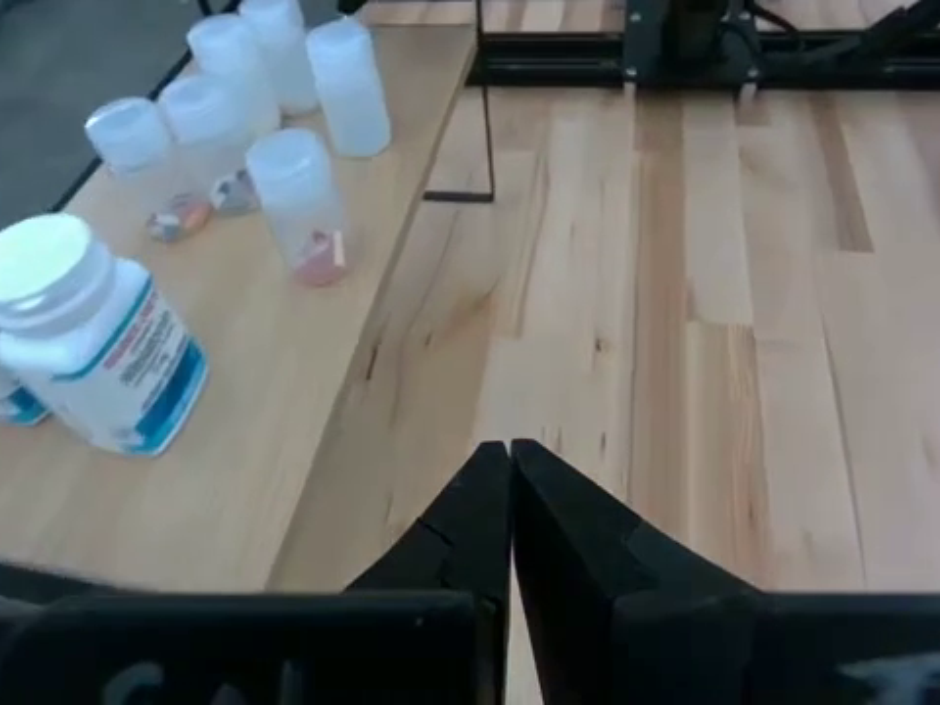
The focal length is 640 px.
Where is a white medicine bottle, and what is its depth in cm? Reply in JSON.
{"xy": [208, 124], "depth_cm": 30.6}
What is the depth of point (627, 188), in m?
0.53
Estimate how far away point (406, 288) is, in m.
0.49
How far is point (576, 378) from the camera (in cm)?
42.2
